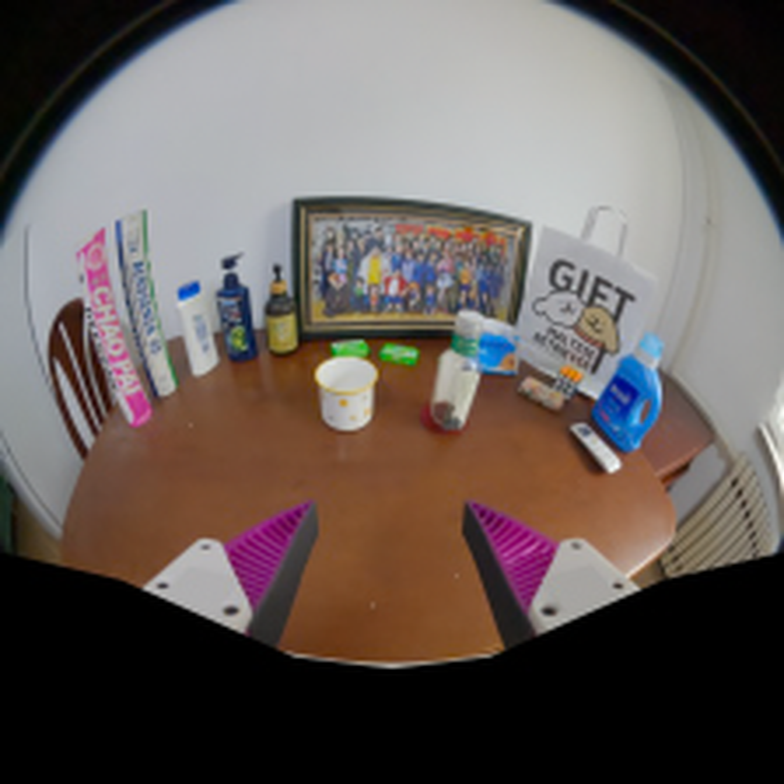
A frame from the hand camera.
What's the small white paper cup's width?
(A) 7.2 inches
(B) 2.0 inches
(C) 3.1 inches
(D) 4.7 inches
(C)

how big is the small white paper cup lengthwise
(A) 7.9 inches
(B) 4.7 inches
(B)

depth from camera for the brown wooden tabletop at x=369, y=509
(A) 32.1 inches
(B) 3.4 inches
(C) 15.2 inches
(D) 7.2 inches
(C)

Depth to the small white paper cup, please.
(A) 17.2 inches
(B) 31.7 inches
(A)

